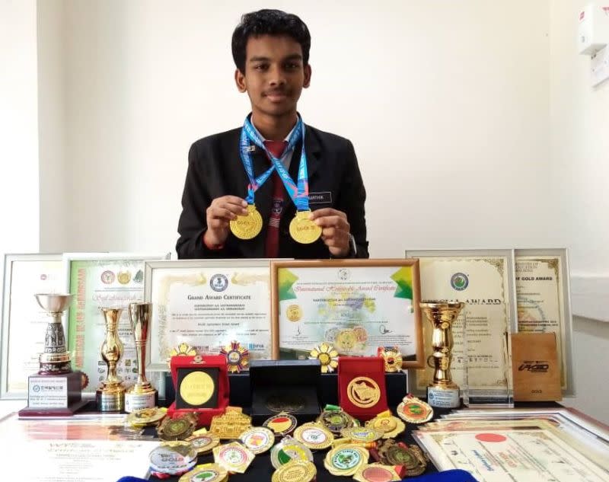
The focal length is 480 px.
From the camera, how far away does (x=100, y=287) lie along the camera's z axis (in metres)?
1.09

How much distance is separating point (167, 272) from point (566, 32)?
1.80 metres

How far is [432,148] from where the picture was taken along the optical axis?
2.08 m

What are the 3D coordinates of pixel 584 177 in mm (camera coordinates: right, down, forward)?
(1040, -235, 1786)

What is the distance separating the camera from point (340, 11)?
2.07 meters

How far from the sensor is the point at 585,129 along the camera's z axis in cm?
177

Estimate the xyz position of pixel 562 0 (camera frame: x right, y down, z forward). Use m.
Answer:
(1.03, -0.96, 1.92)

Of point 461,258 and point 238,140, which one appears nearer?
point 461,258

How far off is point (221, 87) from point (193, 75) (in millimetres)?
134

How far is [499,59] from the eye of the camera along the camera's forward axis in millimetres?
2061

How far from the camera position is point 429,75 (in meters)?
2.07

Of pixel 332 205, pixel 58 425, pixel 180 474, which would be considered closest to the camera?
pixel 180 474

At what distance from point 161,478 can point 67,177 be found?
172cm

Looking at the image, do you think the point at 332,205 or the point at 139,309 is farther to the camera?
the point at 332,205

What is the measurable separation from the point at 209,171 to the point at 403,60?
1066 millimetres

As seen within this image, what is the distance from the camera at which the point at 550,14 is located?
204 cm

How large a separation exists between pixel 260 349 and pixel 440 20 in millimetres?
1711

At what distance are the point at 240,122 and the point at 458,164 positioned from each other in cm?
96

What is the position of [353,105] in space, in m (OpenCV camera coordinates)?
(0.21, -0.59, 2.09)

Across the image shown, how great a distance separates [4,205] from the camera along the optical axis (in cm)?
187

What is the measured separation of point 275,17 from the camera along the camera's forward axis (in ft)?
4.86

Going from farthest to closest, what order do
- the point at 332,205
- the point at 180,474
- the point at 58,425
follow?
the point at 332,205, the point at 58,425, the point at 180,474

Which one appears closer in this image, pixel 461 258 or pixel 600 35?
pixel 461 258
